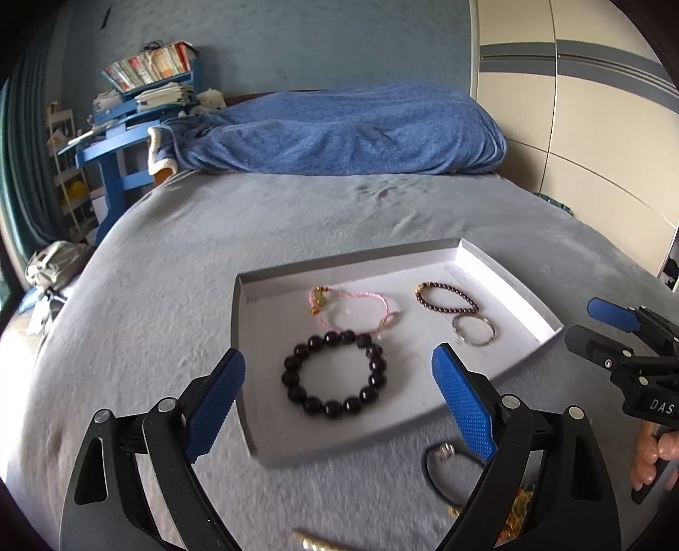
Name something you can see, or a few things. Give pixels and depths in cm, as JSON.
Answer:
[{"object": "grey bed", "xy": [170, 271], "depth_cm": 32.0}]

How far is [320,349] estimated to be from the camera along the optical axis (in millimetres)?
221

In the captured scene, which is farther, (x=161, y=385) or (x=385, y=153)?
(x=385, y=153)

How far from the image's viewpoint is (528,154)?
3.801ft

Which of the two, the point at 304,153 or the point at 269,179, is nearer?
the point at 269,179

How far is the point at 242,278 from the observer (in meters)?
0.259

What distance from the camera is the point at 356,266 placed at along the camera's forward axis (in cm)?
29.7

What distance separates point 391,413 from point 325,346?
84 mm

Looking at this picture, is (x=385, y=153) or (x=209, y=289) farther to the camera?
(x=385, y=153)

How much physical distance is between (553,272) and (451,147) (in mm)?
659

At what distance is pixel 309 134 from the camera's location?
0.804m

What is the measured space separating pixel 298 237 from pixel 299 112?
80.6 centimetres

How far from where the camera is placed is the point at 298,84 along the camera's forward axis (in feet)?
4.185

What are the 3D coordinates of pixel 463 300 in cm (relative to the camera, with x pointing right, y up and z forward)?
(14.1, -2.4, 27.6)

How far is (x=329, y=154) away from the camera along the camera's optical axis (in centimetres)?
81.5

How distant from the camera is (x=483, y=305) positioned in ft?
0.884

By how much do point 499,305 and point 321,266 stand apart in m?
0.215

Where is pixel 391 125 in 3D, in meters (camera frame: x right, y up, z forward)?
(0.201, 0.595, 0.864)
